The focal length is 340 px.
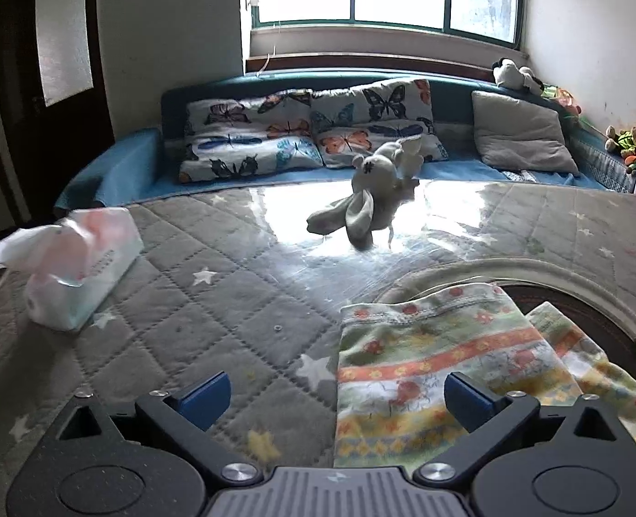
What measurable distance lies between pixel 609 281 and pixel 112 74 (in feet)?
6.814

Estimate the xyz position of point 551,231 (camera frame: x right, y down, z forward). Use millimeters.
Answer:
(282, -40, 343)

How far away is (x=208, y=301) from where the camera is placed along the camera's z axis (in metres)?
0.263

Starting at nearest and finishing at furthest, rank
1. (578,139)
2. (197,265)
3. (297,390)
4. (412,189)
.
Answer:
(297,390) < (197,265) < (412,189) < (578,139)

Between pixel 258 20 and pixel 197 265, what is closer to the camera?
pixel 197 265

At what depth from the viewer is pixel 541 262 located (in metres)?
0.292

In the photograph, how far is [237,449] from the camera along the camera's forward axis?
16.3 cm

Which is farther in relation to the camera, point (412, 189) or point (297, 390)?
point (412, 189)

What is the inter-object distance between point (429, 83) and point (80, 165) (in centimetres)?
211.1

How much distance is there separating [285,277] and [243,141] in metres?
1.244

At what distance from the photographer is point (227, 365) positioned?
212 millimetres

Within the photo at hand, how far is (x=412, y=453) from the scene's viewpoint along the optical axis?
0.505 ft

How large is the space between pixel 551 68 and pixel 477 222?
2.472m

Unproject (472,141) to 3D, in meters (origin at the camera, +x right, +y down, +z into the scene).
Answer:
(0.804, -0.636, 1.596)

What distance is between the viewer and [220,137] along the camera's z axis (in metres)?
1.388

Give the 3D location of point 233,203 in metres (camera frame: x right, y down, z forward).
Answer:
(-0.102, -0.067, 0.400)

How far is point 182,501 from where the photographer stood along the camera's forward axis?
4.5 cm

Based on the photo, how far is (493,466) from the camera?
0.169 feet

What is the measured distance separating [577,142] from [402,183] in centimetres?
188.1

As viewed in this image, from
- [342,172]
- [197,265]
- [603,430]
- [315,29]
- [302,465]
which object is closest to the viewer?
[603,430]

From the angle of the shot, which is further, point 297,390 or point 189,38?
point 189,38

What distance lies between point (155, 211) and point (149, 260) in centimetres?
11.3

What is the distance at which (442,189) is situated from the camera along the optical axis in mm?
424
